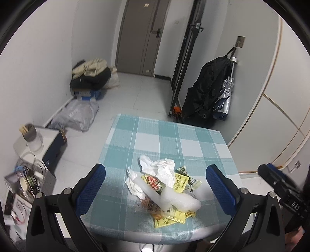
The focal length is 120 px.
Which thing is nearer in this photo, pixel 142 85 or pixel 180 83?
pixel 180 83

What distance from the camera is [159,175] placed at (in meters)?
0.240

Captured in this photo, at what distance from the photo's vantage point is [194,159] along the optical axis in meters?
0.335

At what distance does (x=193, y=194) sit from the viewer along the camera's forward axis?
251 mm

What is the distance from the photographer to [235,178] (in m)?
0.298

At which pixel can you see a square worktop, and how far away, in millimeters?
(155,139), 364 millimeters

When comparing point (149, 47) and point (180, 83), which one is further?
point (149, 47)

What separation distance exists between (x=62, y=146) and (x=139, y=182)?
0.806 meters

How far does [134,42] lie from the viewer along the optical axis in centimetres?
180.8

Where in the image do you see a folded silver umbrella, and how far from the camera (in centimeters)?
(224, 102), 46.4 centimeters

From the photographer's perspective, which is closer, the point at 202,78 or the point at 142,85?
the point at 202,78

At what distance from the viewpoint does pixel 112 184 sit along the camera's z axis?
0.766 ft

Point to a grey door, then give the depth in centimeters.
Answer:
[139, 36], 172.9 centimeters

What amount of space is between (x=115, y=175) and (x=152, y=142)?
14.9 centimetres

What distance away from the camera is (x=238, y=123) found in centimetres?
42.1

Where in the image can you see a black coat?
(207,89)

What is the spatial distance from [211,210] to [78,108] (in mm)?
1082

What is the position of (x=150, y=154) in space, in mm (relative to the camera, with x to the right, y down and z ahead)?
(-13, 60, 321)

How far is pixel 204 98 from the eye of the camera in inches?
20.87

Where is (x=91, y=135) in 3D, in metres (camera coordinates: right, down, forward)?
(-0.498, 0.029, 0.840)

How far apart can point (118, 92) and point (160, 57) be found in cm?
123.6
